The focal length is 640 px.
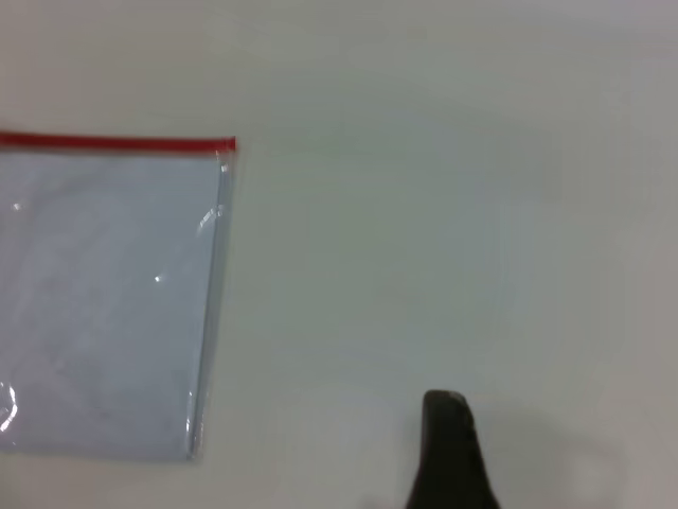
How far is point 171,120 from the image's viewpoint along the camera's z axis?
0.51 meters

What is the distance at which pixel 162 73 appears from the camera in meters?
0.52

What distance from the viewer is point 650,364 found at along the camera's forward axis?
17.38 inches

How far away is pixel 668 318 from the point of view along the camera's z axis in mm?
450

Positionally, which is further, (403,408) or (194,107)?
(194,107)

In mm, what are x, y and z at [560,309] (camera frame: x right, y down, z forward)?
(160, 34, 454)

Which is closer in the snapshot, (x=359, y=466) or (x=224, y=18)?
(x=359, y=466)

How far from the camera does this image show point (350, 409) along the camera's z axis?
0.44 metres

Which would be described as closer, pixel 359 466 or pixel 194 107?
pixel 359 466

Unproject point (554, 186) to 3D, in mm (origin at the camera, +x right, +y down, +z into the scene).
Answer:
(164, -55, 481)

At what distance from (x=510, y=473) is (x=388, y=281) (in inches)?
5.94

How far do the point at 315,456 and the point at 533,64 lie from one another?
0.34 metres

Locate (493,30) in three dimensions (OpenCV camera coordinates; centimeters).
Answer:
(12.8, -18.5, 52.2)

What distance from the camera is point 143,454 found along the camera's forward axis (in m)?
0.44

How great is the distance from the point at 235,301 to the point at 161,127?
0.15 metres

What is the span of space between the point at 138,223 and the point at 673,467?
0.41 meters

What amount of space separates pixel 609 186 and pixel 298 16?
279 mm

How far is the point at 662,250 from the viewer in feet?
1.52

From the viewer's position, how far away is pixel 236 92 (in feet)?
1.69

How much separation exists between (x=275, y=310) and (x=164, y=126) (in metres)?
0.17

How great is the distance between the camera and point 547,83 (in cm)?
50.6
